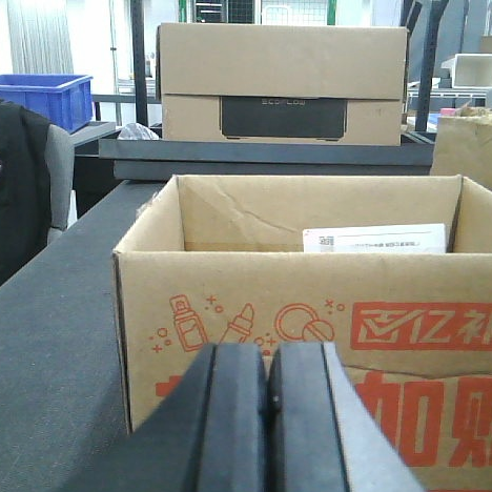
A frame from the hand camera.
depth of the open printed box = 0.226 meters
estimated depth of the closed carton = 0.976 meters
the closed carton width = 0.209 meters
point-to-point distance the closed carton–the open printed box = 0.816 meters
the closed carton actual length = 0.460 meters
